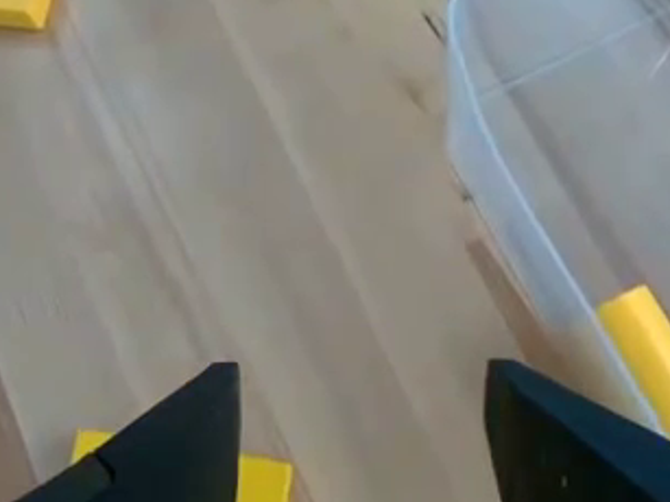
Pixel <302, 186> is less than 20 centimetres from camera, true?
no
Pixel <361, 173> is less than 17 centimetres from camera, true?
no
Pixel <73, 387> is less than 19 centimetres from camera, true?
no
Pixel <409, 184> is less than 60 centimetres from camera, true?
yes
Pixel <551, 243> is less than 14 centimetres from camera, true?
no
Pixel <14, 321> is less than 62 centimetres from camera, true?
yes
